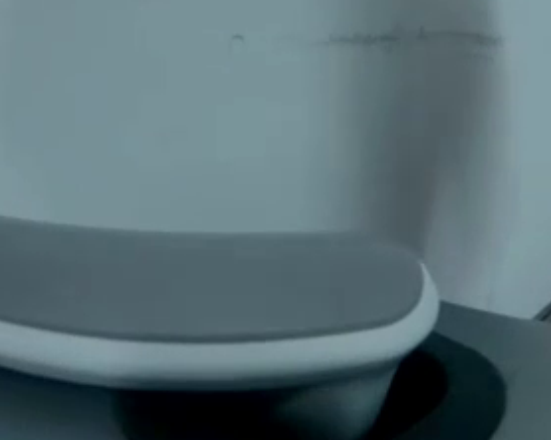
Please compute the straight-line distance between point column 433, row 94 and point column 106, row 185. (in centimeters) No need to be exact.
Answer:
Approx. 36 cm
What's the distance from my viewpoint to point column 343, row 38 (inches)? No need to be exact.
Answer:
Approx. 10 in
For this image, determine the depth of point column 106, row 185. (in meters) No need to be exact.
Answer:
Approx. 0.25 m
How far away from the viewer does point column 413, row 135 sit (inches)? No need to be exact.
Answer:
Approx. 13 in
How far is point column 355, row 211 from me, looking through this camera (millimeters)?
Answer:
Approx. 341 mm
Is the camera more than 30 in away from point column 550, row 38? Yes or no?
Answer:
No
